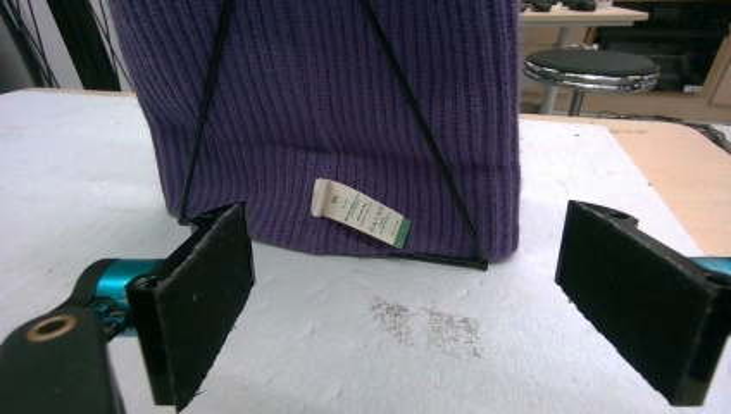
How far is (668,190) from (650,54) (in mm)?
2411

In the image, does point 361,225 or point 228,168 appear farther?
point 228,168

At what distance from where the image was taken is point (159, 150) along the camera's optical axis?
22.9cm

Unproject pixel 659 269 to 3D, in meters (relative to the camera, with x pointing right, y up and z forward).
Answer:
(0.055, -0.012, 0.069)

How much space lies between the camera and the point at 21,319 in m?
0.18

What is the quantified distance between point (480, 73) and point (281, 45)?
0.09 m

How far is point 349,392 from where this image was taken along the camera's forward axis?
0.14 meters

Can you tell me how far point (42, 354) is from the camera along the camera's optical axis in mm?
51

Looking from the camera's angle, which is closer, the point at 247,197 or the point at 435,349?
the point at 435,349

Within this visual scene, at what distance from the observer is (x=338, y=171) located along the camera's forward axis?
0.694 feet

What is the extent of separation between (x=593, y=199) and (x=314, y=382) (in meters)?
0.22

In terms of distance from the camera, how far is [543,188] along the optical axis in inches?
10.78

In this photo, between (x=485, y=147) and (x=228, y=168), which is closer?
(x=485, y=147)

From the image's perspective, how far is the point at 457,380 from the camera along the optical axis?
14.7cm

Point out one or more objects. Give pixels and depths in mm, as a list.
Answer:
- white label [359,211]: 203 mm
- beanie [328,111]: 191 mm
- stand [423,130]: 171 mm

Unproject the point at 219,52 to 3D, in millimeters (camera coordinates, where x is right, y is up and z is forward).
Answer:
(-69, 73, 176)

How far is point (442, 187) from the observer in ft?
0.64

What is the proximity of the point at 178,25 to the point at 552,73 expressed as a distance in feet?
3.14
